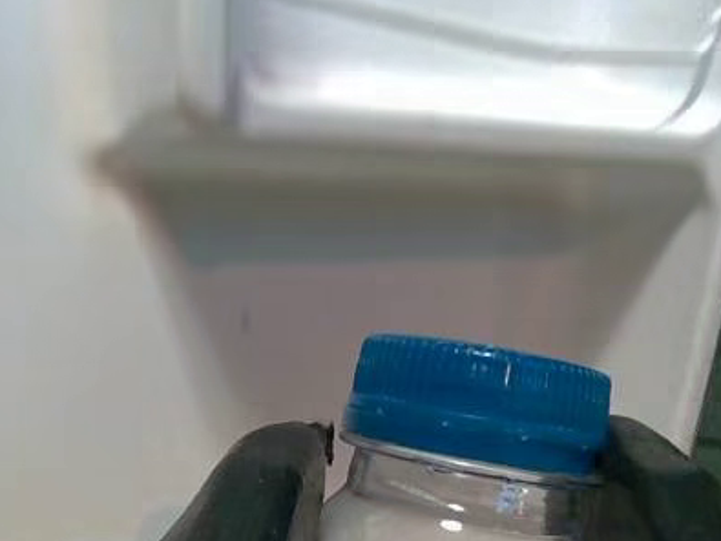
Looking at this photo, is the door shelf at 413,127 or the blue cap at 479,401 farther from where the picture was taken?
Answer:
door shelf
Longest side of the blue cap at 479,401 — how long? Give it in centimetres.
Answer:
3.1
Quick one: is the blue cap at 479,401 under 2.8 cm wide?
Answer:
Yes
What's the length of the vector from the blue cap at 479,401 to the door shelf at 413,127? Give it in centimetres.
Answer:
13.1
